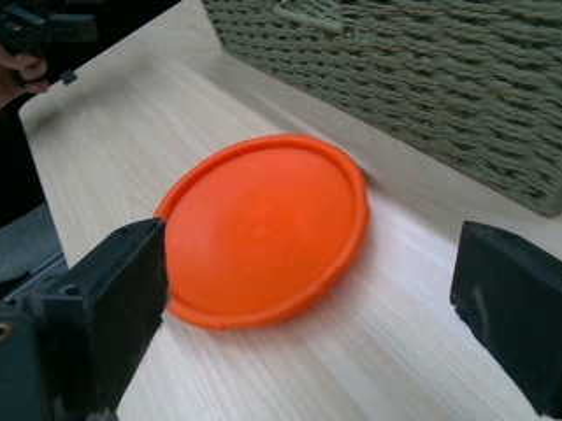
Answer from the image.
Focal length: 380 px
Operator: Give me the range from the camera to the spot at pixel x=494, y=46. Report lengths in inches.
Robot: 6.6 in, roughly.
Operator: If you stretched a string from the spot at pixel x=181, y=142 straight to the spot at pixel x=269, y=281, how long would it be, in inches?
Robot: 7.6 in
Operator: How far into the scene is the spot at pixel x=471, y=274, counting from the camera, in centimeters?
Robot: Looks like 9.1 cm.
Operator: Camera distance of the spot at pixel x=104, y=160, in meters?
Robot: Approximately 0.387 m.
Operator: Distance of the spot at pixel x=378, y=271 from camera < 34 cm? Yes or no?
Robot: Yes.
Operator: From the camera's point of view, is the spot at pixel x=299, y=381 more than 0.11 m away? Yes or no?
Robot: Yes.
